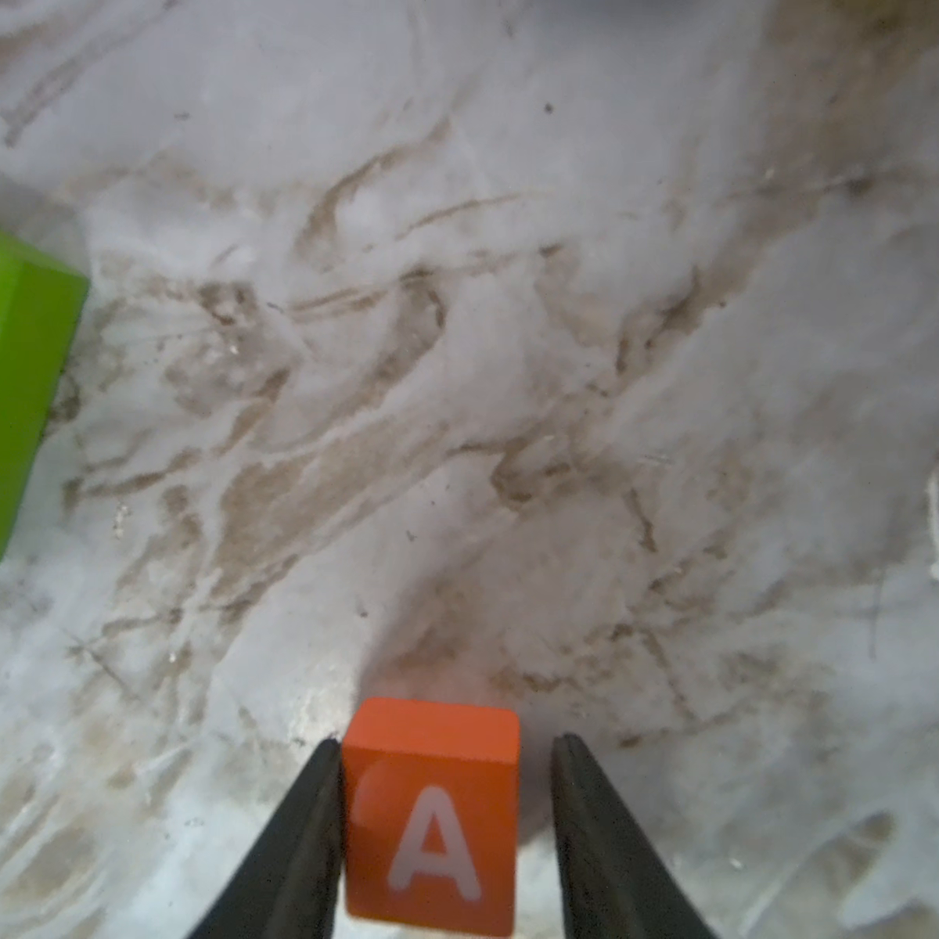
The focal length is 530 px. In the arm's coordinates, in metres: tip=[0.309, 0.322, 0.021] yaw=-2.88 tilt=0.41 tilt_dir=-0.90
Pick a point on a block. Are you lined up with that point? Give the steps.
Block: at (433, 821)
Spot straight below the gripper: (453, 767)
Offset right in the picture ≈ 0.000 m
Offset up in the picture ≈ 0.003 m
Picture right, in the arm's axes = (cos(yaw), sin(yaw)) = (cos(-2.88), sin(-2.88)) = (-0.966, -0.259)
Picture up, in the arm's axes = (-sin(yaw), cos(yaw)) = (0.259, -0.966)
Move = offset right * picture right + offset up * picture up = 0.000 * (-0.966, -0.259) + 0.003 * (0.259, -0.966) = (0.001, -0.003) m
New position = tip + move = (0.309, 0.322) + (0.001, -0.003) = (0.310, 0.319) m
Length of the move = sqrt(0.001^2 + (-0.003)^2) = 0.003 m
Lined up (within 0.02 m)? 0.003 < 0.02, so yes
